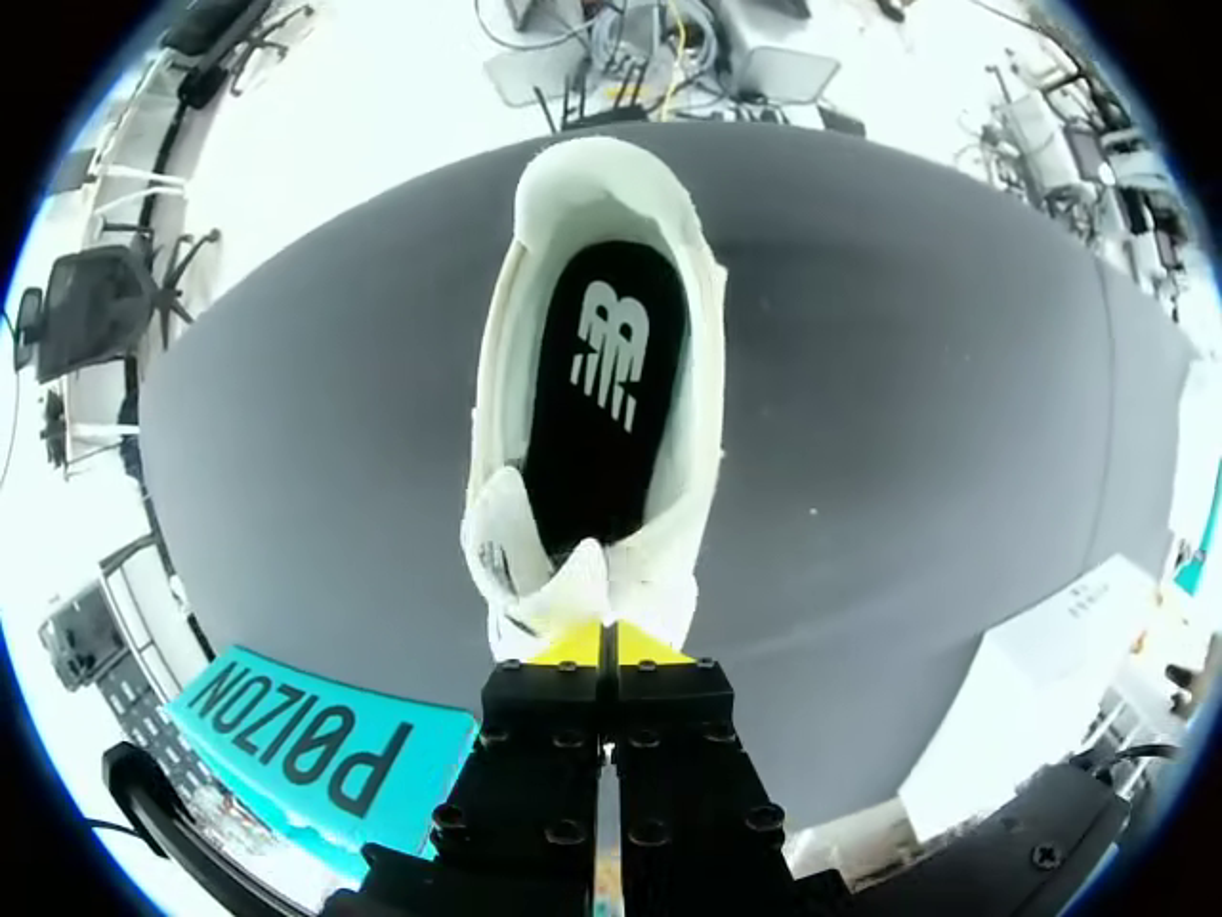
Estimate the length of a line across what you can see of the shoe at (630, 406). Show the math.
Actual size ~ 7.7 cm
Edges: (478, 391), (721, 416)
Size in pixels = sqrt((721 - 478)**2 + (416 - 391)**2) = 244 px
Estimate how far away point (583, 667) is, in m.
0.085
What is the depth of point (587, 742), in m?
0.066
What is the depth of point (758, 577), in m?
0.226
